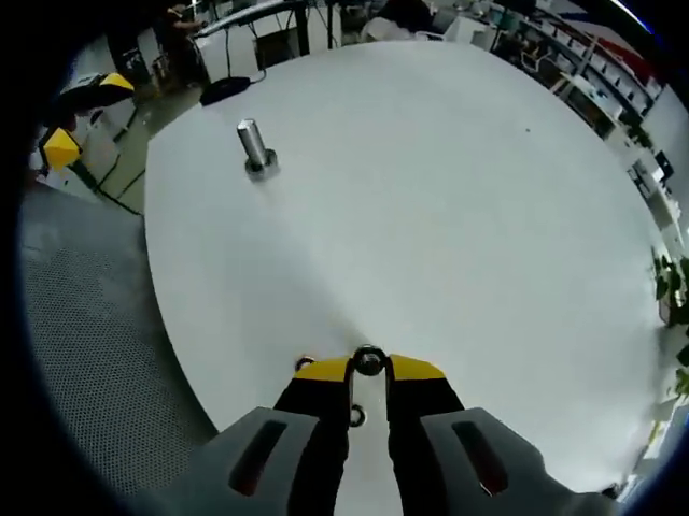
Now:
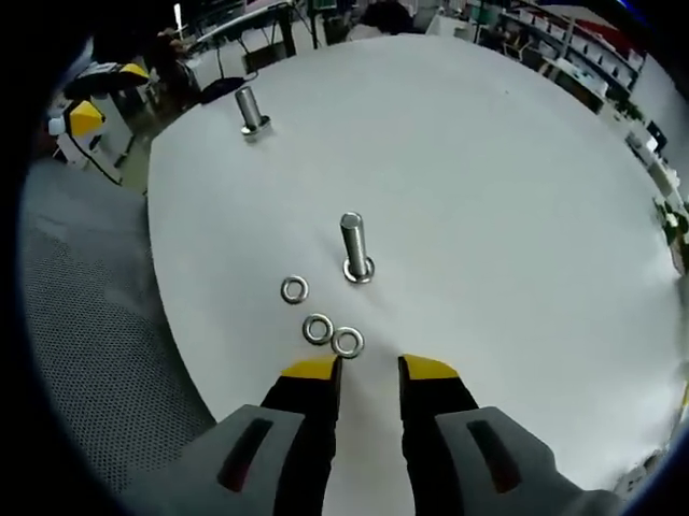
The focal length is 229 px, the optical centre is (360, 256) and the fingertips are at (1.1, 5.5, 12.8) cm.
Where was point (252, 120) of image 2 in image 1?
[256, 158]
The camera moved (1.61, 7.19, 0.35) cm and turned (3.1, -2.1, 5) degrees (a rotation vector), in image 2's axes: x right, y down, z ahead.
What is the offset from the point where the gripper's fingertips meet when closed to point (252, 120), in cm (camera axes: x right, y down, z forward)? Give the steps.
Match in image 1: (256, 158)
Lens distortion: too large to triangulate
Depth: about 19.9 cm
Right of the camera: about -11.9 cm
Down from the camera: about -15.0 cm
From the fingertips = (right, down, depth) - fingertips = (-11.9, -15.0, 19.9) - (1.1, 5.5, 12.8) = (-13.0, -20.5, 7.1) cm
Is that point where the fingertips would close? no
